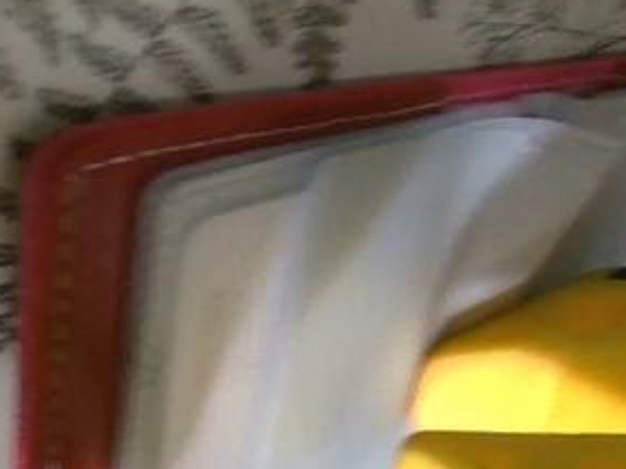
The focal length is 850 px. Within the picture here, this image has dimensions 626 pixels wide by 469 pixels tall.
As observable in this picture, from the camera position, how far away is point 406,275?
12.2 centimetres

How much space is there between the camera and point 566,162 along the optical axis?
0.14 meters

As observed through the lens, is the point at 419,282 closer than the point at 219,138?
No

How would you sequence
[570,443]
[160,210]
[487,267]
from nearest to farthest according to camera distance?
1. [160,210]
2. [570,443]
3. [487,267]

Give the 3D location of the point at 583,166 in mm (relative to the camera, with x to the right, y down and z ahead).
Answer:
(42, -11, 143)

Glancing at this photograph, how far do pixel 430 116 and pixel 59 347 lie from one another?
57 mm

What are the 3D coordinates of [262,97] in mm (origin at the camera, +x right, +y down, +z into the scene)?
(-6, -15, 93)

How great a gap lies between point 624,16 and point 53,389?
0.11 m

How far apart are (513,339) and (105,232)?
0.252 feet

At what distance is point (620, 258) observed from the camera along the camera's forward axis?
173mm

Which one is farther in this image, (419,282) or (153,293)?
(419,282)

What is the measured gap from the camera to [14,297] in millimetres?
81

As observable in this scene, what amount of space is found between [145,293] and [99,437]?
0.02m

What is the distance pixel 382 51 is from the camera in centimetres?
10.4

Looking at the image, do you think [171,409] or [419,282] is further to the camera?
[419,282]

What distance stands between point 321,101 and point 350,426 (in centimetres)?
5.4

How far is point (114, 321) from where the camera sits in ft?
0.28

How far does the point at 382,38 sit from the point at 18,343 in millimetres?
55

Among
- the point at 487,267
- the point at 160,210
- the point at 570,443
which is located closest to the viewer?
the point at 160,210

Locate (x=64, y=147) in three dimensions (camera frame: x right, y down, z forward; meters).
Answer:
(-0.023, -0.008, 0.075)

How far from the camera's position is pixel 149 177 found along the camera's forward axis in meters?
0.08

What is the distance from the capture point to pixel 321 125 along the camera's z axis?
0.324 feet

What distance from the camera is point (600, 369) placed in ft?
0.44
